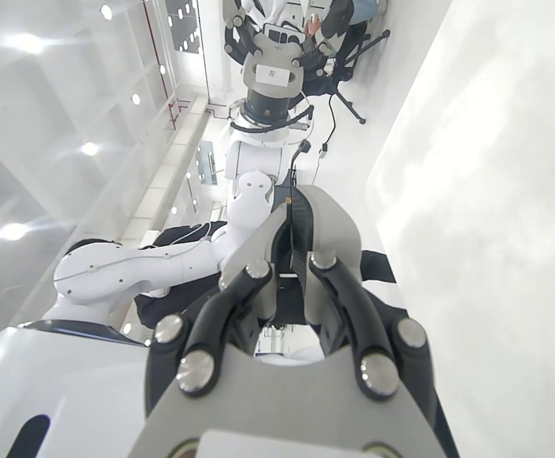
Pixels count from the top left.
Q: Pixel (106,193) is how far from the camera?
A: Around 4.357 metres.
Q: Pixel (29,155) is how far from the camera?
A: Around 3.265 metres.
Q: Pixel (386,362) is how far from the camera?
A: Around 0.061 metres.
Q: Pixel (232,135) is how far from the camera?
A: Around 0.336 metres.
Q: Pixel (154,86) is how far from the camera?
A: Around 4.994 metres.
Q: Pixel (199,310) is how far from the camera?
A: Around 0.083 metres.
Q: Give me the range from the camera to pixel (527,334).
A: Approximately 0.223 metres.
